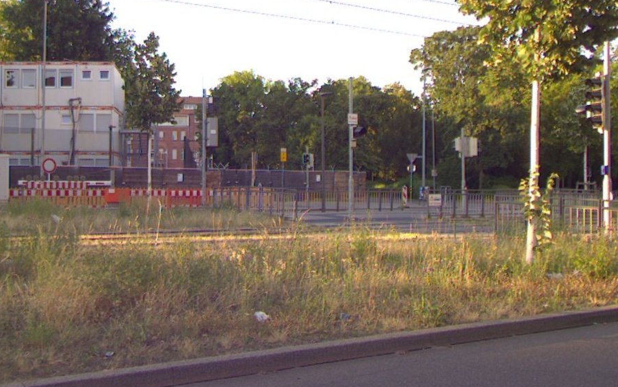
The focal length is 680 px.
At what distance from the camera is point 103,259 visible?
679 cm

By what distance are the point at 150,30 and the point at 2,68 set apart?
2429 centimetres

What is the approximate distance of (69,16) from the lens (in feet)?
164

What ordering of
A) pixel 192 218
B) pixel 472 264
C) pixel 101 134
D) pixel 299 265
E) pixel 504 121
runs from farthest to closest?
pixel 504 121
pixel 101 134
pixel 192 218
pixel 472 264
pixel 299 265

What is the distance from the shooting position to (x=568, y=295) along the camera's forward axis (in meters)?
7.82

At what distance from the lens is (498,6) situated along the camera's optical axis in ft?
34.2

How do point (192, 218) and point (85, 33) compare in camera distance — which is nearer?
point (192, 218)

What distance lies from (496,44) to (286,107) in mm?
60020

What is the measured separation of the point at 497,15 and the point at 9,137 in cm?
3796

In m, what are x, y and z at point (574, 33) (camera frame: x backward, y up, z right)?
(-10.39, 2.21, 3.72)

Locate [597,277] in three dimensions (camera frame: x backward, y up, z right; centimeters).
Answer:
(-899, -96, 342)

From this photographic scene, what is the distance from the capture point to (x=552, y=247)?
34.6 ft

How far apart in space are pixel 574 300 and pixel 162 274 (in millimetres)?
4275

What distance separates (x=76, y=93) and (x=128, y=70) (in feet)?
74.5

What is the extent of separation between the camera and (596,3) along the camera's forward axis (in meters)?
10.5

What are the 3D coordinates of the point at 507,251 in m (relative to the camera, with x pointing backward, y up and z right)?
(-9.89, -0.75, 2.63)

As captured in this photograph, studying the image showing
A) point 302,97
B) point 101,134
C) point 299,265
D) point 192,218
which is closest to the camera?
point 299,265

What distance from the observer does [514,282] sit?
8184mm

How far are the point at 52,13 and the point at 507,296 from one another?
1964 inches

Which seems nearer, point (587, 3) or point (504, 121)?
point (587, 3)

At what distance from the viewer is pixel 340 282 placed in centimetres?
760

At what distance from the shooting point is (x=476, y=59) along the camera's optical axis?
36.1 feet

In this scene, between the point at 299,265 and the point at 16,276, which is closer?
the point at 16,276
